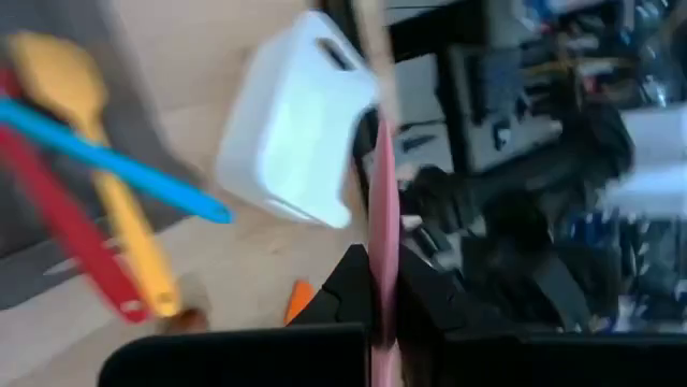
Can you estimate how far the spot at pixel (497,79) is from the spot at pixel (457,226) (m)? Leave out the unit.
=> 0.549
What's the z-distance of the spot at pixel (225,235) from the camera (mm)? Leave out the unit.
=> 347
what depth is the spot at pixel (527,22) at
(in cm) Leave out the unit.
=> 78.2
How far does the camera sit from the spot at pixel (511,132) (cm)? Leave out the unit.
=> 104.1
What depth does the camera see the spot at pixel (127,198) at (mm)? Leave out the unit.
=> 207
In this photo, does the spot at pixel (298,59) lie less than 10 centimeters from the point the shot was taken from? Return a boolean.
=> False
